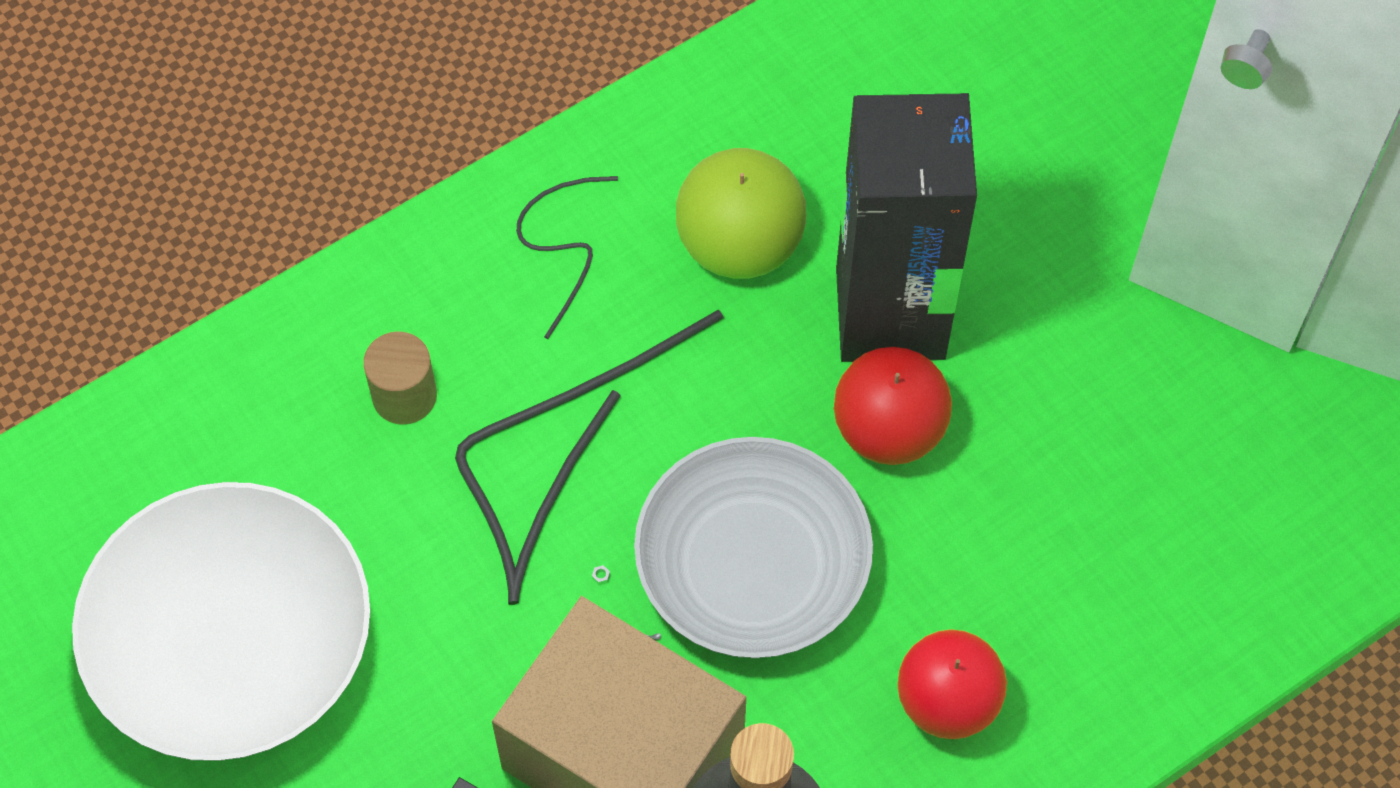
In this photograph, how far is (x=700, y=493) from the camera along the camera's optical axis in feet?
5.35

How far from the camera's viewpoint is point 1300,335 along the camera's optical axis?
1.68 meters

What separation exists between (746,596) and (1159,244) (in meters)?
0.34

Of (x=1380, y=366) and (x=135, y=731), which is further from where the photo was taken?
(x=1380, y=366)

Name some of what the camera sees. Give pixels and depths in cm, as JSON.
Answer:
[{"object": "cylinder", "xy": [400, 377], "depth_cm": 162.2}, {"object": "box", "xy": [904, 222], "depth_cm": 152.0}]

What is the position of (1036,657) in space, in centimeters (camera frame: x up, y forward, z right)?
(-15.9, 159.7, 20.3)

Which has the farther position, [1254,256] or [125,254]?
[125,254]

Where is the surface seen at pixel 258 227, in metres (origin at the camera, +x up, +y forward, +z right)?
(0.170, 2.703, -0.451)

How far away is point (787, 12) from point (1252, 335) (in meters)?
0.38

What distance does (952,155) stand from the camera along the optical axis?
1.50m

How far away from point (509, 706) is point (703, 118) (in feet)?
1.52

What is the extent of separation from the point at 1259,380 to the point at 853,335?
262mm

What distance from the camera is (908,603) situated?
1.61 meters

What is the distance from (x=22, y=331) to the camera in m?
2.65

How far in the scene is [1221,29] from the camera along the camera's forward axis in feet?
4.72

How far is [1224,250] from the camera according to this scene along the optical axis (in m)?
1.62

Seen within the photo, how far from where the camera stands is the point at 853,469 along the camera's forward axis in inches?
64.97
